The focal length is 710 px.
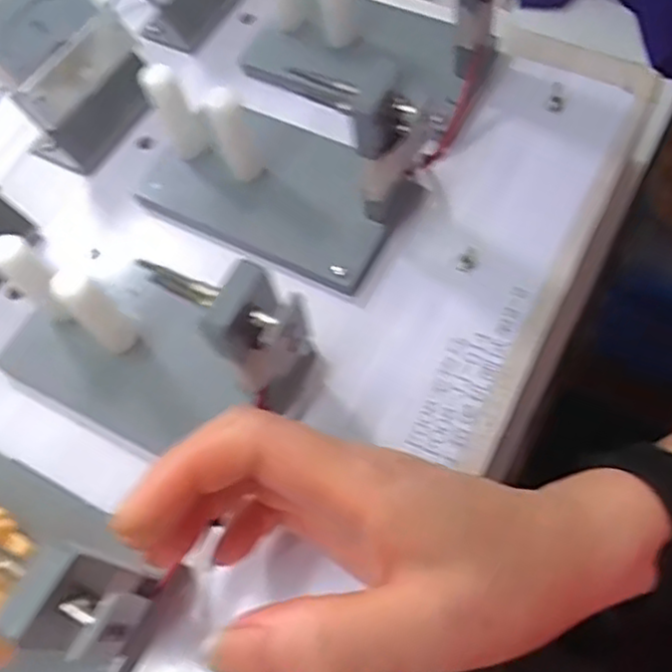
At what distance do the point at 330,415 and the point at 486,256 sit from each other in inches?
4.01

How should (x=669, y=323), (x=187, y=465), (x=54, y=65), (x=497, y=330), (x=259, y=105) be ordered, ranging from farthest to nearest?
(x=669, y=323) > (x=259, y=105) > (x=54, y=65) > (x=497, y=330) > (x=187, y=465)

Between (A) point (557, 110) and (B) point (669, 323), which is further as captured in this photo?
(B) point (669, 323)

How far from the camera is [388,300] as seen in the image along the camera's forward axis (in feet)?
1.051

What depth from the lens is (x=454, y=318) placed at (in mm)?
310

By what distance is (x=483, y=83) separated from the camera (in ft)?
1.189

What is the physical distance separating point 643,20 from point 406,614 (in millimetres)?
441

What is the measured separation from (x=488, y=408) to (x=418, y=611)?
4.41 inches

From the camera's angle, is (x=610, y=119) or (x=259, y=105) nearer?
(x=610, y=119)

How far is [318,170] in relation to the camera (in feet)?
1.120

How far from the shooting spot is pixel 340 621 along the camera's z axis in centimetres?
19.3

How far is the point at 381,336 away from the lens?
0.312m

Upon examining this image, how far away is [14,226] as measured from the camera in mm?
343

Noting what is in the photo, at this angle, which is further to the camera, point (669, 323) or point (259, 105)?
point (669, 323)

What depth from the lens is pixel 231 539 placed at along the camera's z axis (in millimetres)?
251

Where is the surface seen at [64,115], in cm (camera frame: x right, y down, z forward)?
(-12.8, -10.4, 34.2)

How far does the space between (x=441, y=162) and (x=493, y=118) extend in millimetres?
37

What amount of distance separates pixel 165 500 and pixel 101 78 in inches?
9.22

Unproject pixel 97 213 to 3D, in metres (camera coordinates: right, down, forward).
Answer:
(-0.118, -0.061, 0.360)

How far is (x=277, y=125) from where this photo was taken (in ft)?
1.161

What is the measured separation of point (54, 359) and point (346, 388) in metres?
0.125

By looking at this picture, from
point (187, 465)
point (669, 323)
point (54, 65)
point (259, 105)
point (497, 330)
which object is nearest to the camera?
point (187, 465)

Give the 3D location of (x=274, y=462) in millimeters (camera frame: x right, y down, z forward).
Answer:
(-17, 36, 207)
